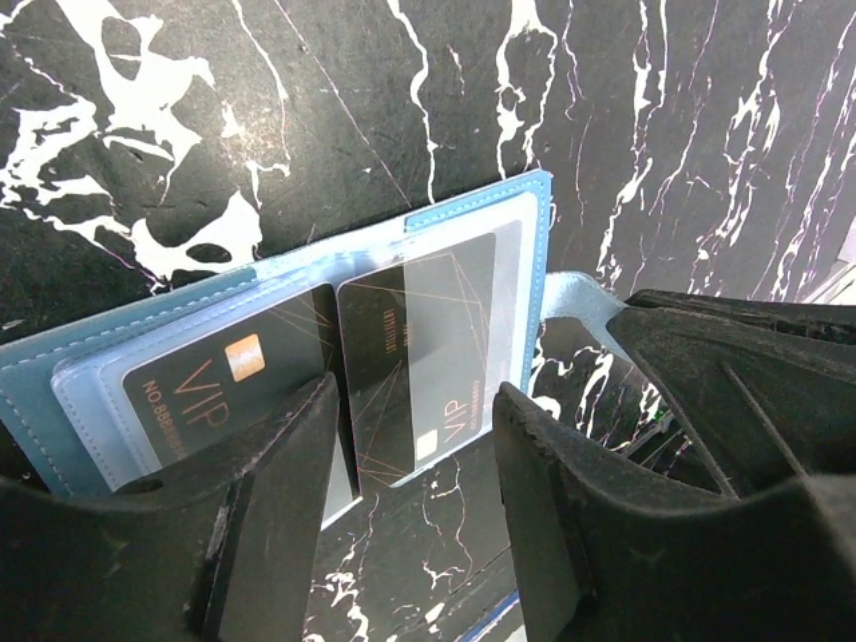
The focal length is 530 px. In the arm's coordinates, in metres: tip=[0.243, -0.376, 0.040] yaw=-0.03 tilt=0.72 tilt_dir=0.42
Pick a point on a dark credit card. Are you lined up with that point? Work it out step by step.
Dark credit card: pixel (415, 317)
Spot straight below the gripper: (389, 371)
Gap right in the picture ≈ 0.011 m
Gap up in the picture ≈ 0.015 m
Picture right, in the arm's axes = (cos(yaw), sin(yaw)) = (cos(-0.03), sin(-0.03)) = (1.000, -0.030)
Picture up, in the arm's axes = (-sin(yaw), cos(yaw)) = (0.030, 1.000)
Move = gap right · picture right + gap up · picture up = 0.011 · (1.000, -0.030) + 0.015 · (0.030, 1.000) = (0.011, 0.015) m
Target = tip + move = (0.243, -0.376) + (0.011, 0.015) = (0.254, -0.361) m
Distance to move = √(0.011² + 0.015²) = 0.019 m
Lined up (within 0.02 m)? 0.019 < 0.02, so yes
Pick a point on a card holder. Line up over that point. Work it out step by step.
Card holder: pixel (70, 408)
Spot straight below the gripper: (389, 371)
Gap right in the picture ≈ -0.076 m
Gap up in the picture ≈ 0.025 m (measured in the arm's xy plane; from this camera angle, the point appears below the landing spot)
Picture right, in the arm's axes = (cos(yaw), sin(yaw)) = (cos(-0.03), sin(-0.03)) = (1.000, -0.030)
Picture up, in the arm's axes = (-sin(yaw), cos(yaw)) = (0.030, 1.000)
Move = gap right · picture right + gap up · picture up = -0.076 · (1.000, -0.030) + 0.025 · (0.030, 1.000) = (-0.075, 0.027) m
Target = tip + move = (0.243, -0.376) + (-0.075, 0.027) = (0.168, -0.349) m
Distance to move = √((-0.075)² + 0.027²) = 0.080 m
Lined up before moving (within 0.02 m)? 0.080 ≥ 0.02, so no
